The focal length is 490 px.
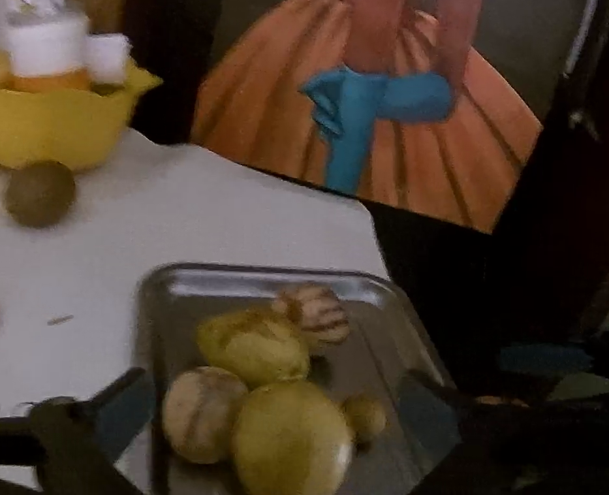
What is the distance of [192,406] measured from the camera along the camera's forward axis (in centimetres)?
21.9

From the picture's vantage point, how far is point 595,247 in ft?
2.48

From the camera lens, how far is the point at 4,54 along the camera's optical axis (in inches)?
15.55

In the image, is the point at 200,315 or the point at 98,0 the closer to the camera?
the point at 200,315

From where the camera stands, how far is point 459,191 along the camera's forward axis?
0.86 meters

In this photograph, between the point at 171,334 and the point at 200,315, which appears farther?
the point at 200,315

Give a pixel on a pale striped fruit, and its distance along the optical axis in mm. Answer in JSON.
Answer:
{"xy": [202, 414], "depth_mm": 217}

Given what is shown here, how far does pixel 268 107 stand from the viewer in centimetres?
77.5

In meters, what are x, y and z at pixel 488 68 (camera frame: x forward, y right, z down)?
(0.746, 0.317, -0.305)

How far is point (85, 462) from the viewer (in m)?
0.07

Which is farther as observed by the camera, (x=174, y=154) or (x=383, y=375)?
(x=174, y=154)

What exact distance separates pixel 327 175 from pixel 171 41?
351 millimetres

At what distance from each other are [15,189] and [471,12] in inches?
27.95

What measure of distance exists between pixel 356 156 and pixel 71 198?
1.800ft

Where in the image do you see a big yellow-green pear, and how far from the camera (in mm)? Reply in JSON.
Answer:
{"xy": [290, 443], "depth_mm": 192}

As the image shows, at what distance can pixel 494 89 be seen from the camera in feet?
2.51

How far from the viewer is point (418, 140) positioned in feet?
2.65

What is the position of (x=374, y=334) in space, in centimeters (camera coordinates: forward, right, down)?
(35.4, 5.3, 6.4)

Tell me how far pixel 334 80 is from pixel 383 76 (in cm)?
8.1
